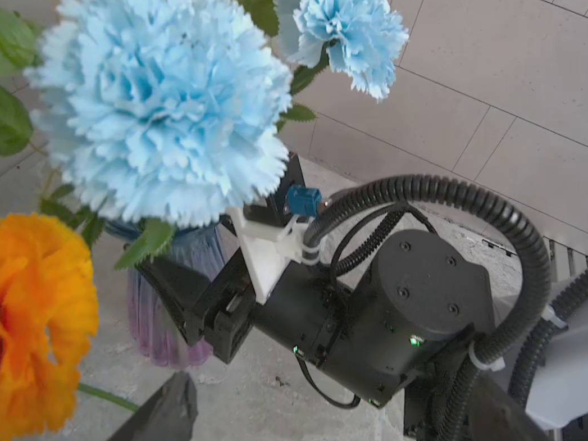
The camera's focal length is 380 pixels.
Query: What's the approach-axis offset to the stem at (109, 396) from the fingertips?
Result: 16.0 cm
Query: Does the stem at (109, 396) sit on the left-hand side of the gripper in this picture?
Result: yep
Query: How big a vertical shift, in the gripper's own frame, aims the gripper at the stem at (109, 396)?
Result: down 24.3 cm
